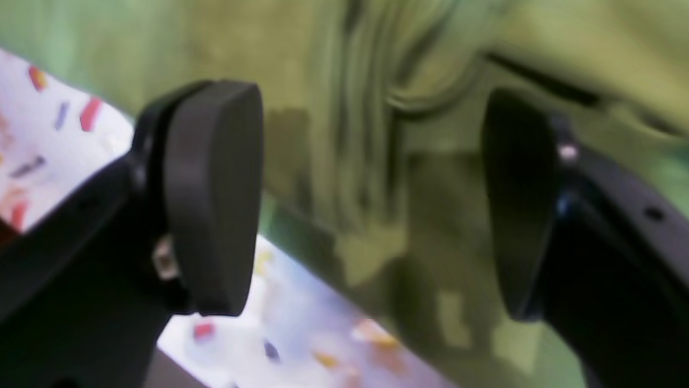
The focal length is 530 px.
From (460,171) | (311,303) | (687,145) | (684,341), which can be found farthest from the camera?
(311,303)

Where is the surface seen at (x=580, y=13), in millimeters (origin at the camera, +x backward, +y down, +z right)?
(-117, -41, 54)

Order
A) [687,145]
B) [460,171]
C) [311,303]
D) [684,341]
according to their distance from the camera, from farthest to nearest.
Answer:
1. [311,303]
2. [460,171]
3. [687,145]
4. [684,341]

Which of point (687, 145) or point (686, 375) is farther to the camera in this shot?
point (687, 145)

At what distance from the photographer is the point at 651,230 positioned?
70 millimetres

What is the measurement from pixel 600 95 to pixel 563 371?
0.235 feet

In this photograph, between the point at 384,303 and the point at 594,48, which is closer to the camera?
the point at 594,48

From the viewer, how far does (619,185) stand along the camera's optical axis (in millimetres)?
80

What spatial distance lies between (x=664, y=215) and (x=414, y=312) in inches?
3.55

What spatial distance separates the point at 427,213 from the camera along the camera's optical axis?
146 millimetres

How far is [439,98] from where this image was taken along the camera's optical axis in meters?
0.135

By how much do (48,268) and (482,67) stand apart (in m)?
0.102

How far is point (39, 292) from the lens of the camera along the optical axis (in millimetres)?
64

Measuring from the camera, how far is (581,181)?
0.081 meters

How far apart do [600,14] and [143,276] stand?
4.26 inches

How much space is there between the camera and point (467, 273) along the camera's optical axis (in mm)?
145

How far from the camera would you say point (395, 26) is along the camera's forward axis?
13.3cm

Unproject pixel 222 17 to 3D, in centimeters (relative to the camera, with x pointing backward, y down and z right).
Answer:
(-15.5, -5.2, -3.6)

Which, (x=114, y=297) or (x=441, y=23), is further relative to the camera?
(x=441, y=23)

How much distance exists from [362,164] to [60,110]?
14.1cm

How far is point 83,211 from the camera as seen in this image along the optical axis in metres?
0.079

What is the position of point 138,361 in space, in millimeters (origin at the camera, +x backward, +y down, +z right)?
(-87, 26, -32)

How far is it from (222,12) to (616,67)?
0.107 meters
